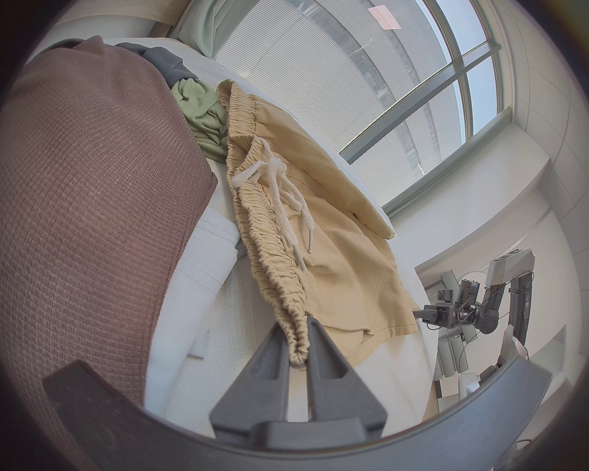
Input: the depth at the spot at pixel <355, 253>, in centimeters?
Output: ~19.9 cm
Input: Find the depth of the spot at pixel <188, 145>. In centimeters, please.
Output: ~10.1 cm
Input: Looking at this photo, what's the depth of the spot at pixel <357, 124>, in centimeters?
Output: ~116.8 cm
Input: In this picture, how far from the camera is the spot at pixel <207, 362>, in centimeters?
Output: ~6.3 cm
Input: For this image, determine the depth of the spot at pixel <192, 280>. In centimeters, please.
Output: ~6.9 cm
